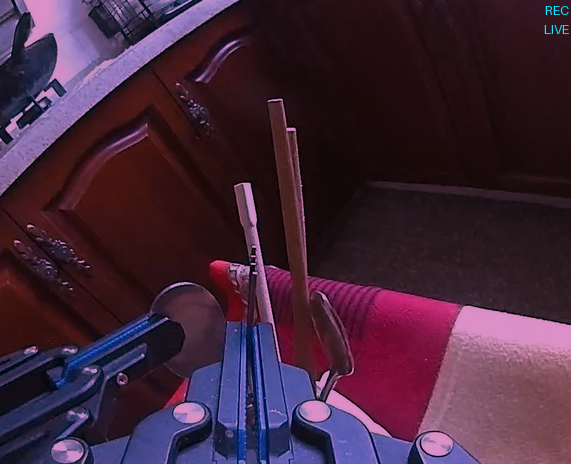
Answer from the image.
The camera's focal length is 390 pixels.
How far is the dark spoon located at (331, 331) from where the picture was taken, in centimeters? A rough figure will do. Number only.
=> 15
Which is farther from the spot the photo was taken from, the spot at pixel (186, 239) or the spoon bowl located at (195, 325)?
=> spot at pixel (186, 239)
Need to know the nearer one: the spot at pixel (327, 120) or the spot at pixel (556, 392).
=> spot at pixel (556, 392)
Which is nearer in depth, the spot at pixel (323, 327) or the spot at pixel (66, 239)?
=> spot at pixel (323, 327)
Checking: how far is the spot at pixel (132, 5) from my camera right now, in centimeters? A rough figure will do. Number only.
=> 102
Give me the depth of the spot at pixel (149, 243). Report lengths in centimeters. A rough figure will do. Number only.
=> 76
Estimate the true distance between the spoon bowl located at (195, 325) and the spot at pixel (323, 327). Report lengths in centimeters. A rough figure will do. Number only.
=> 7
